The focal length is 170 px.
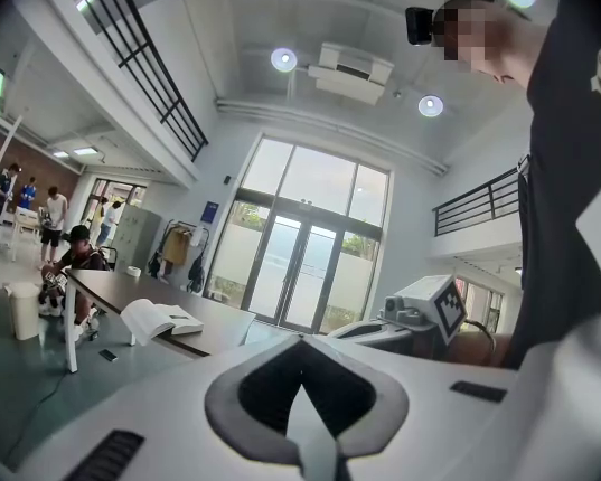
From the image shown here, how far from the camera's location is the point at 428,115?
3.804m

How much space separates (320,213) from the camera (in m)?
3.814

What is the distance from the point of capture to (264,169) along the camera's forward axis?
4.021m

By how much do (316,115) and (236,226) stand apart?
3.265 meters

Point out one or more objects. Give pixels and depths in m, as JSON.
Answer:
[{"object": "book", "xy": [159, 319], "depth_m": 0.537}]

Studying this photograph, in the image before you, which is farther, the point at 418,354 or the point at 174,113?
the point at 174,113

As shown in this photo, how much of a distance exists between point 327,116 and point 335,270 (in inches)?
144.33

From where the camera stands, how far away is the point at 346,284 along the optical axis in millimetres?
3564

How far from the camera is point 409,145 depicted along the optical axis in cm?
368.7

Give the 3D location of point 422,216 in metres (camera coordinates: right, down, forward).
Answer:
(3.017, -0.635, 3.684)

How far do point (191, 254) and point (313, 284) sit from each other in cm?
262.7

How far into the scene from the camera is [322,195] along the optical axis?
396.9cm

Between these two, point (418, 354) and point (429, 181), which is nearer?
point (418, 354)

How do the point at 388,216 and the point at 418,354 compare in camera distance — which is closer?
the point at 418,354

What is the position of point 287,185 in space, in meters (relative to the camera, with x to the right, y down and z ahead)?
(-0.318, -1.333, 3.967)

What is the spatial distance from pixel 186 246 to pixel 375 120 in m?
5.432

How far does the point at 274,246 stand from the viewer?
3648mm

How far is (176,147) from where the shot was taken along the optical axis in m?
2.575
